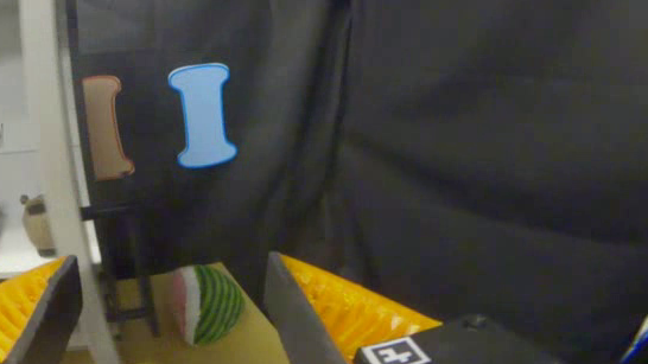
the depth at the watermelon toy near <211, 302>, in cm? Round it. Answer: 77 centimetres.
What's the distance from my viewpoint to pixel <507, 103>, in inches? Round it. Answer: 28 inches.
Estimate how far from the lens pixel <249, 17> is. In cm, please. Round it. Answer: 86 centimetres.
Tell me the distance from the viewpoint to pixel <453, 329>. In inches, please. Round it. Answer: 4 inches.
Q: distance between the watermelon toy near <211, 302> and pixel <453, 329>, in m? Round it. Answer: 0.77 metres.
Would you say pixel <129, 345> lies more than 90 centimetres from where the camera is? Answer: Nope.
